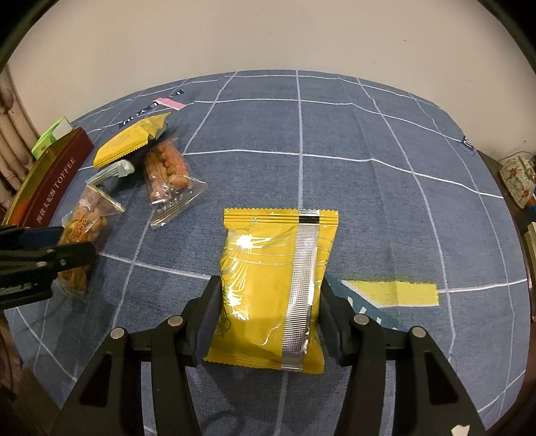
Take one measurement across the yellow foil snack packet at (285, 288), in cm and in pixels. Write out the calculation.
Real size ≈ 5.3 cm
Opposite edges: (221, 282), (320, 292)
Apparent size = √((320 - 221)² + (292 - 282)²) = 100 px
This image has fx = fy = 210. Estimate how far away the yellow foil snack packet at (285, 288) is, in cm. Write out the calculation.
Depth = focal length × real size / apparent size = 210 × 5.3 / 100 = 11.1 cm
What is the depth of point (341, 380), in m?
0.091
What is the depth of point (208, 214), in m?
0.157
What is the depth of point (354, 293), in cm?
11.9
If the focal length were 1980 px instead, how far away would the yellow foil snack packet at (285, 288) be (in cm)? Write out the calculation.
Depth = focal length × real size / apparent size = 1980 × 5.3 / 100 = 104.9 cm
